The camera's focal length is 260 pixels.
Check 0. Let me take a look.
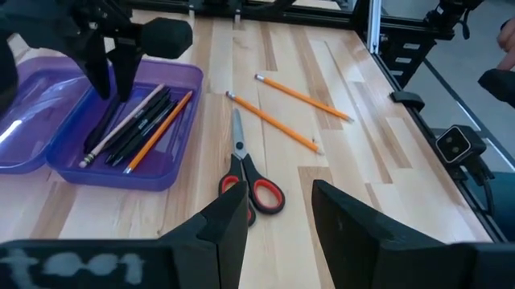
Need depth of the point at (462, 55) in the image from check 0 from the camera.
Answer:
269.2 cm
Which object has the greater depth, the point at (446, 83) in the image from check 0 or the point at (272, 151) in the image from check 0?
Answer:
The point at (446, 83) in the image from check 0
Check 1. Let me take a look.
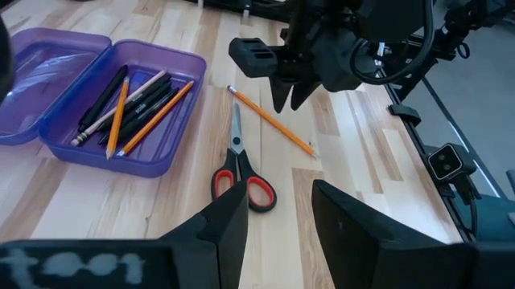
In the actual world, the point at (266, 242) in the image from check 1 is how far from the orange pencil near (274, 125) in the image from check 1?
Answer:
18.2 cm
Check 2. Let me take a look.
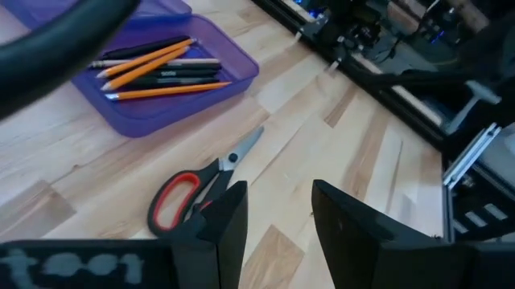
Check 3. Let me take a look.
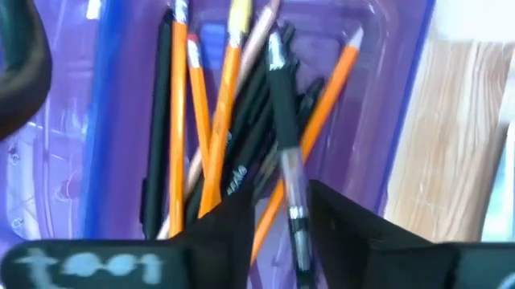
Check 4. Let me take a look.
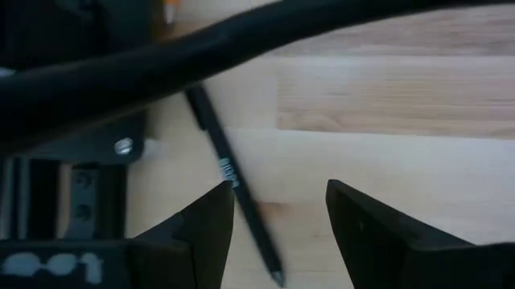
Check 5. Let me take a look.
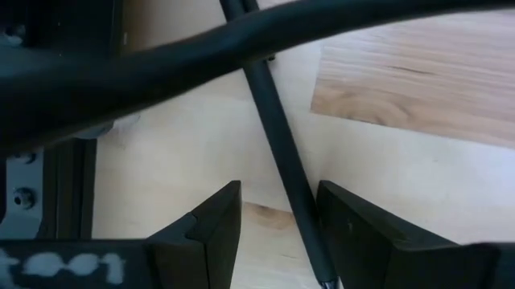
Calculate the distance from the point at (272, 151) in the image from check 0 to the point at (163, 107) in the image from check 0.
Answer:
17.5 cm
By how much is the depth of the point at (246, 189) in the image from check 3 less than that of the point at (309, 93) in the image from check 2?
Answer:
37.9 cm
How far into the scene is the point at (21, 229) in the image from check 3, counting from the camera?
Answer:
19.7 cm
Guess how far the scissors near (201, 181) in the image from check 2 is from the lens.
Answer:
25.8 cm
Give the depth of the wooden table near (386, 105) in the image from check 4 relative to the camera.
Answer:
14.8 cm
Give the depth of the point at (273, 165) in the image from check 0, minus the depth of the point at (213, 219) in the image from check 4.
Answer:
28.0 cm
